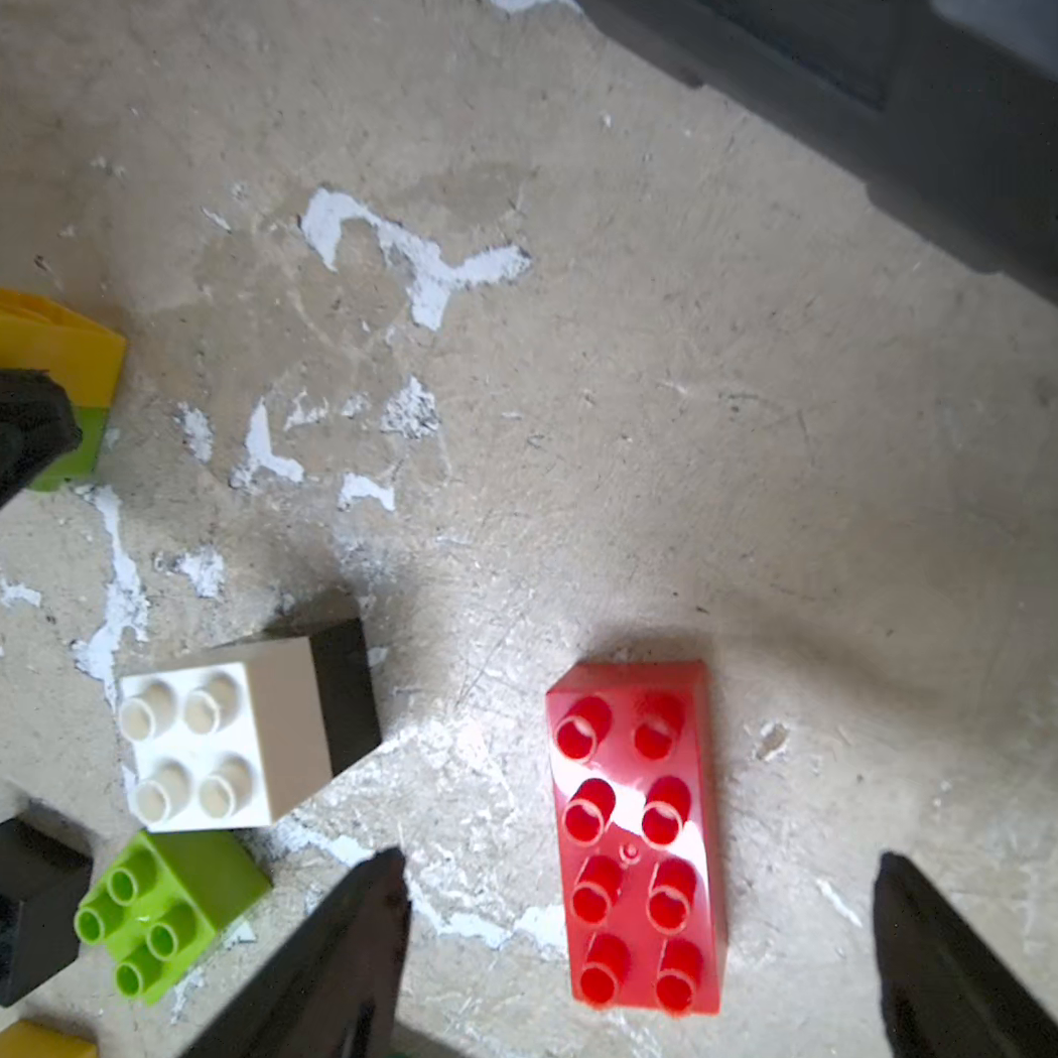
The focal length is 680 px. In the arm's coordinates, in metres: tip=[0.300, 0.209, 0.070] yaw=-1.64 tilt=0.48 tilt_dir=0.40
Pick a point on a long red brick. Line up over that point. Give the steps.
Long red brick: at (633, 836)
Going straight down, the gripper lands at: (678, 772)
Error right in the image ≈ -0.009 m
Error up in the image ≈ -0.015 m
Image right, in the arm's axes = (cos(yaw), sin(yaw)) = (cos(-1.64), sin(-1.64)) = (-0.069, -0.998)
Image up, in the arm's axes = (-sin(yaw), cos(yaw)) = (0.998, -0.069)
Move = error right × image right + error up × image up = -0.009 × (-0.069, -0.998) + (-0.015) × (0.998, -0.069) = (-0.014, 0.010) m
Goal = tip + move = (0.300, 0.209) + (-0.014, 0.010) = (0.286, 0.219) m
Length of the move = √((-0.014)² + 0.010²) = 0.017 m
Lined up to begin with (within 0.02 m)? 0.017 < 0.02, so yes
